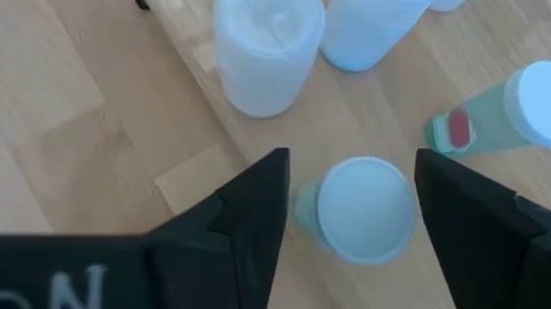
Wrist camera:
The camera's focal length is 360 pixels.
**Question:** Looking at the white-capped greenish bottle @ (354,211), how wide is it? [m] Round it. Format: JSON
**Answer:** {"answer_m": 0.03}

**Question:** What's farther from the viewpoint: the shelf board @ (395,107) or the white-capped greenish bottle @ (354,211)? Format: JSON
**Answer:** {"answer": "shelf board"}

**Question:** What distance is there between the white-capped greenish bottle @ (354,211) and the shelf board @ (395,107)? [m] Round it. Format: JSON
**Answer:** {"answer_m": 0.08}

